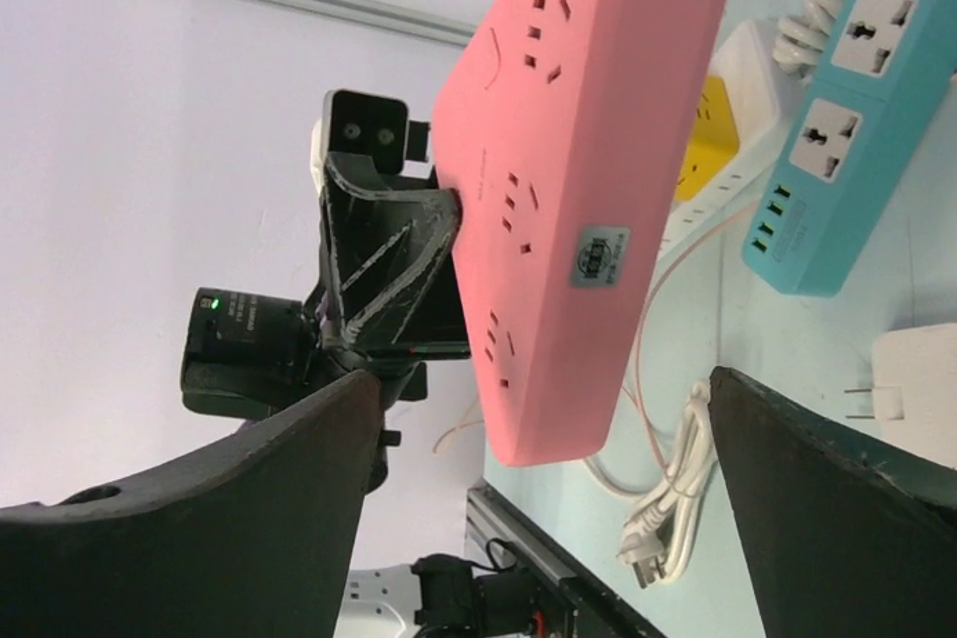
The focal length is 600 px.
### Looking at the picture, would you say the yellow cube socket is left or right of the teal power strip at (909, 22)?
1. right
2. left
2.

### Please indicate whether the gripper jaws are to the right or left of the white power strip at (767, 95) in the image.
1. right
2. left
2.

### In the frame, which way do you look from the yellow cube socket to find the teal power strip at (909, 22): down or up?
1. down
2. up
2.

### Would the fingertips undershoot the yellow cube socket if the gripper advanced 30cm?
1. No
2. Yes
1.

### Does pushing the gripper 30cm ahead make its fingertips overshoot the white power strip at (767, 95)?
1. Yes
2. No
1.

